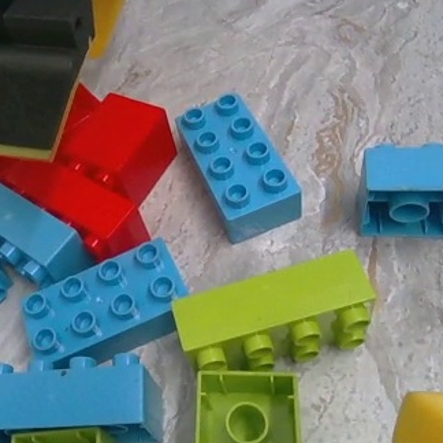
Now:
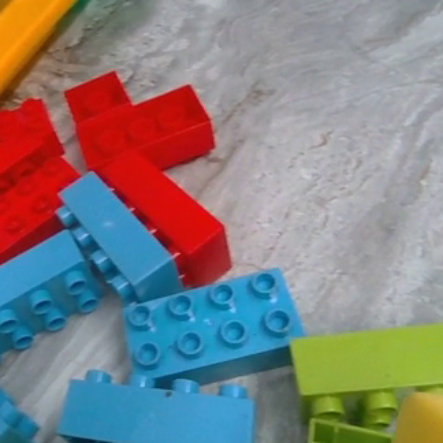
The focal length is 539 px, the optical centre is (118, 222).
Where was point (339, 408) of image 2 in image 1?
[221, 356]
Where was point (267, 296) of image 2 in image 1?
[151, 265]
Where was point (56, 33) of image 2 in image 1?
out of view
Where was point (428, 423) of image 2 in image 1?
on the gripper
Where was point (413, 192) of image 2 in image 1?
[281, 148]
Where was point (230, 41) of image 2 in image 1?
hidden
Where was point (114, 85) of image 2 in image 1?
out of view
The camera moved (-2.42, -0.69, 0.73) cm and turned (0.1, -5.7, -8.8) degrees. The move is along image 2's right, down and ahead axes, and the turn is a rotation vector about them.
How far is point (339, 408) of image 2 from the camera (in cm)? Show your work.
In image 1: (221, 356)
Lens distortion: small
Without the rotation = (221, 356) rotated by (-0.1, 5.7, 8.8) degrees = (255, 379)
Parallax in x = 255 − 339 = -84 px
Pixels from centre = 255 − 118 = 137 px
Depth = (focal length × move right − pixels from centre × move ahead) ÷ parallax = (539 × (-2.42) − 137 × 0.73) ÷ (-84) = (-1304.38 − 100.01) ÷ (-84) = -1404.39 ÷ (-84) = 16.7 cm
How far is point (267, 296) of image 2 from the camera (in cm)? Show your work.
In image 1: (151, 265)
Lens distortion: small
Without the rotation = (151, 265) rotated by (-0.1, 5.7, 8.8) degrees = (198, 275)
Parallax in x = 198 − 267 = -69 px
Pixels from centre = 198 − 118 = 80 px
Depth = (focal length × move right − pixels from centre × move ahead) ÷ parallax = (539 × (-2.42) − 80 × 0.73) ÷ (-69) = (-1304.38 − 58.4) ÷ (-69) = -1362.78 ÷ (-69) = 19.8 cm
